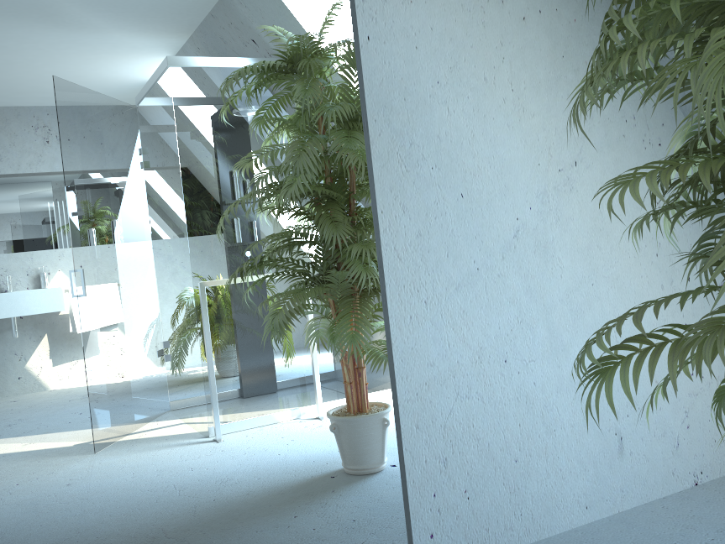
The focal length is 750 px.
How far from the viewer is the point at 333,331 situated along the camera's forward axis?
80.1 inches

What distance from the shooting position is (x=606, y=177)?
8.08 ft

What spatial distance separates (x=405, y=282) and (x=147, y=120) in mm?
819

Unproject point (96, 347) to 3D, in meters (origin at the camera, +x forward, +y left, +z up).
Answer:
(1.76, 0.63, -0.18)

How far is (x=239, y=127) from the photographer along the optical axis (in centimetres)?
193

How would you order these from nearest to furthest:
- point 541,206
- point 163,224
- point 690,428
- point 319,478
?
point 163,224, point 319,478, point 541,206, point 690,428

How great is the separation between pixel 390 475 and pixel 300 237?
716 mm

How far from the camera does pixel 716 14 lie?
1294 mm

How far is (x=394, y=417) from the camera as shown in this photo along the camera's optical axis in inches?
83.2

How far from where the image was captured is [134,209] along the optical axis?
181cm

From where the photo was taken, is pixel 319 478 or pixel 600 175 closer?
pixel 319 478

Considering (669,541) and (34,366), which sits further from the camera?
(669,541)

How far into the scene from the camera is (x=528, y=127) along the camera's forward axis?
232 centimetres

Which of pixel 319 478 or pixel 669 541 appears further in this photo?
pixel 669 541

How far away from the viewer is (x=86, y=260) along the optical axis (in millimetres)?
1757

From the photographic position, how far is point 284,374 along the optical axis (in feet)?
6.46

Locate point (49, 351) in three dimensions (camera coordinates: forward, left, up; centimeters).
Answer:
(172, 72, -18)

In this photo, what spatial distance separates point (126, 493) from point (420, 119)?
4.15 feet

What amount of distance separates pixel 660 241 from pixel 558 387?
2.17 feet

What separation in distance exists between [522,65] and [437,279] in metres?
0.75

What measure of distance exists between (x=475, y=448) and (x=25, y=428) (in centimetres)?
122

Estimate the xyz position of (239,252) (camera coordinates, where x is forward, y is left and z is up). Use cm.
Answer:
(192, 32, 5)

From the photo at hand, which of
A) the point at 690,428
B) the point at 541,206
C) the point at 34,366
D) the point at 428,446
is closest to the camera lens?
the point at 34,366
